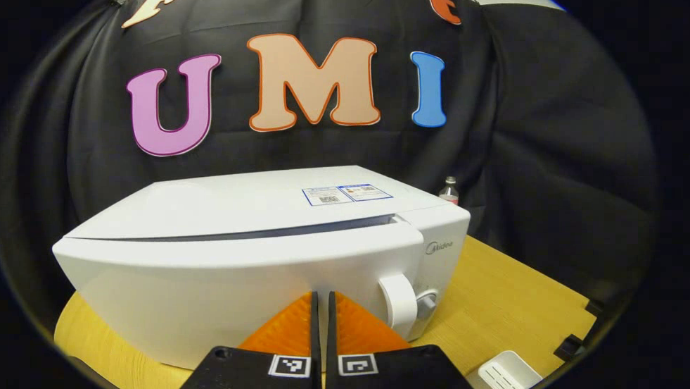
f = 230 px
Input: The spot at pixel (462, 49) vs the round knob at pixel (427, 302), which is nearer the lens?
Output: round knob at pixel (427, 302)
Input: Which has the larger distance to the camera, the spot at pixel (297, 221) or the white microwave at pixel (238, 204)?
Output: white microwave at pixel (238, 204)
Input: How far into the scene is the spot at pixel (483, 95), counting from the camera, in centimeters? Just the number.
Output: 66.4
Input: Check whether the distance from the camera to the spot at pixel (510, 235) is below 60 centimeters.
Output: No.
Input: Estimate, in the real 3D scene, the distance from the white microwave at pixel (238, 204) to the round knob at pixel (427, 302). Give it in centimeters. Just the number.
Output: 20.8
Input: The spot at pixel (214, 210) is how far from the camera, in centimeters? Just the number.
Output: 17.0
